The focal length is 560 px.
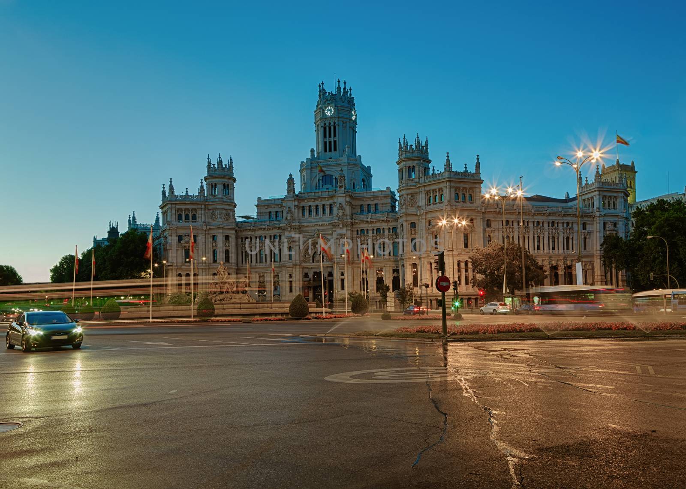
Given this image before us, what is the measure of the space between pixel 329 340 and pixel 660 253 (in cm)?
5951

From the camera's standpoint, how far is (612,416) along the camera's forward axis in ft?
29.1

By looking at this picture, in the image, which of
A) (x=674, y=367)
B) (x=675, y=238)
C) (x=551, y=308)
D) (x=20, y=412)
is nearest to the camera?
(x=20, y=412)

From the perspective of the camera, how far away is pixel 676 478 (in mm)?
5965

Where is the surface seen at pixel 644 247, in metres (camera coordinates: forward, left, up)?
(72.06, -38.59, -0.44)

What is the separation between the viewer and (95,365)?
657 inches

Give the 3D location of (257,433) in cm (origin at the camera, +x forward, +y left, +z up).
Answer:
(802, 123, -270)

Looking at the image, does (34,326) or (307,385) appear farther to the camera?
(34,326)

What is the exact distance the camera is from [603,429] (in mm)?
8102

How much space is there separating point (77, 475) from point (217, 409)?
3484 millimetres

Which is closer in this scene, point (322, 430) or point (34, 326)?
point (322, 430)

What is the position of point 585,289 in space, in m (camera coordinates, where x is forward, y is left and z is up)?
(55.22, -23.76, -4.42)

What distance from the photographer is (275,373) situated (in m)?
14.2

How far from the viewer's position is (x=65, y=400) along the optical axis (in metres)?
11.0

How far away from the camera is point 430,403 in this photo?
397 inches

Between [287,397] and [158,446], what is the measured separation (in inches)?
143

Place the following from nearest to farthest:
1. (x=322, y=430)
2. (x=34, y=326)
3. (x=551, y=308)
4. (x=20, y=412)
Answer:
(x=322, y=430)
(x=20, y=412)
(x=34, y=326)
(x=551, y=308)

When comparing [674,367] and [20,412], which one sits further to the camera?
[674,367]

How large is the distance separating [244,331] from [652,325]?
22.0 meters

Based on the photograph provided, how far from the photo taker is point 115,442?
7.74m

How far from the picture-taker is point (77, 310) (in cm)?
5694

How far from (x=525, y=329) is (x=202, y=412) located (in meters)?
19.8

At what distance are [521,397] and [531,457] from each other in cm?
391
